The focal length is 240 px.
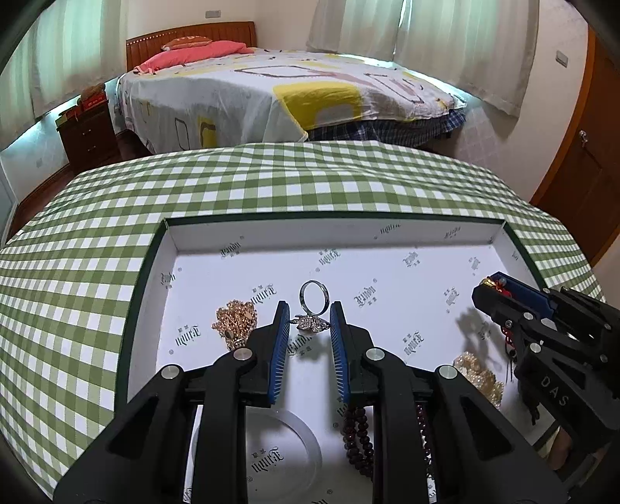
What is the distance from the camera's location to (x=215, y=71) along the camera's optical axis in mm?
454

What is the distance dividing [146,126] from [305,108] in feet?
3.08

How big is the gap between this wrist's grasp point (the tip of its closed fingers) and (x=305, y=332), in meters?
0.01

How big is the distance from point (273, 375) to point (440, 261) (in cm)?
18.0

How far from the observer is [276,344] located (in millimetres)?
83

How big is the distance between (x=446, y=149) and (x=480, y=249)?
1.52 meters

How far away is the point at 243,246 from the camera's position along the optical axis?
0.18 meters

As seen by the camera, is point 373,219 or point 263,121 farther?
point 263,121

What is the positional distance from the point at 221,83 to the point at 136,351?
0.47m

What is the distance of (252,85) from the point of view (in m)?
0.33

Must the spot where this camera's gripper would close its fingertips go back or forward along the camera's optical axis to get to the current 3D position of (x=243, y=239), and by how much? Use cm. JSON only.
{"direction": "forward", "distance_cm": 4.3}

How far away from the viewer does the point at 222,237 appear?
0.556ft

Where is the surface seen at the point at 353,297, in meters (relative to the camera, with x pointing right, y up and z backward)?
(0.030, -0.033, -0.163)

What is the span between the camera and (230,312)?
140mm

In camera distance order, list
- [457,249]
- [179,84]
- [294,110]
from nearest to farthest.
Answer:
1. [457,249]
2. [294,110]
3. [179,84]

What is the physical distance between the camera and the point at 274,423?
0.342 ft

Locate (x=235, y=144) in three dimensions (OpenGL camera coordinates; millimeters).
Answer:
(-148, 207, -420)

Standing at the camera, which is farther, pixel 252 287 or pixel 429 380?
pixel 252 287

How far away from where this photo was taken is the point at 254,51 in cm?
154.8

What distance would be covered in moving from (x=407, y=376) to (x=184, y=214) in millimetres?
221

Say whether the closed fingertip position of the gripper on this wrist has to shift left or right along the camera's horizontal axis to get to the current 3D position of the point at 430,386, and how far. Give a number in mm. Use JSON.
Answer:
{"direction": "right", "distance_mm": 39}

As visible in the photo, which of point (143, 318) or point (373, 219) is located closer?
point (143, 318)

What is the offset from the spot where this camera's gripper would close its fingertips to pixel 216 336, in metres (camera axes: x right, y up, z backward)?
(-0.059, -0.019, -0.004)

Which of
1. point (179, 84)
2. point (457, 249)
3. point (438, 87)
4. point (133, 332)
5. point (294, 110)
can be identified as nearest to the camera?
point (133, 332)

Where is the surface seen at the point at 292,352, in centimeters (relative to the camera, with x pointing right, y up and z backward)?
(-1.1, -6.1, -13.4)

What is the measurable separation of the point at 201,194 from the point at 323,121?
28.2 centimetres

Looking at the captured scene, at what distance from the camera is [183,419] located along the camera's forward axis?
5.0cm
